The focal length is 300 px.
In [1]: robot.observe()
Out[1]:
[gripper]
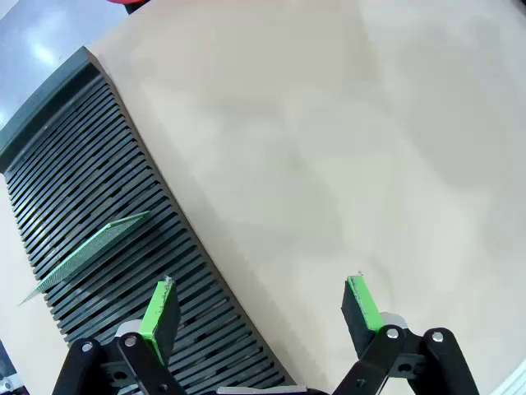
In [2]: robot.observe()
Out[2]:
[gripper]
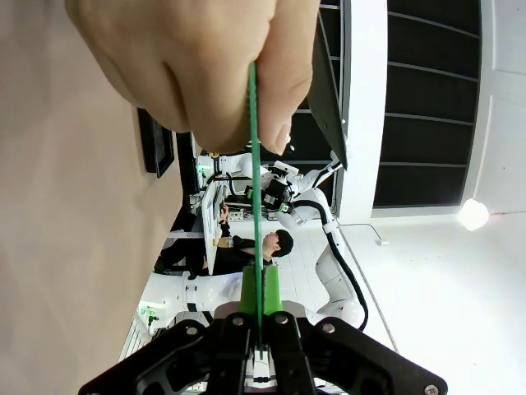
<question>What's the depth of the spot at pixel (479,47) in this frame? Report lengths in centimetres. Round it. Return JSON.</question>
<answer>{"answer_cm": 383}</answer>
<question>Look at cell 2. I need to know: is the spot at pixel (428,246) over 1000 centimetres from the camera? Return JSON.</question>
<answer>{"answer": false}</answer>
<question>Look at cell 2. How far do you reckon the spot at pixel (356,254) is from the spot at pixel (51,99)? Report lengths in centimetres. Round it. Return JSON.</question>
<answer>{"answer_cm": 451}</answer>
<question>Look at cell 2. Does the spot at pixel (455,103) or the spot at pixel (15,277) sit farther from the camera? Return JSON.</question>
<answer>{"answer": "spot at pixel (455,103)"}</answer>
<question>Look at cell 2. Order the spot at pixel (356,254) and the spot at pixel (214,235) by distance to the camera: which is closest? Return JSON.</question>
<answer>{"answer": "spot at pixel (214,235)"}</answer>
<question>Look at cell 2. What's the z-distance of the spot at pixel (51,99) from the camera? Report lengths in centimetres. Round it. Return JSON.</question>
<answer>{"answer_cm": 27}</answer>
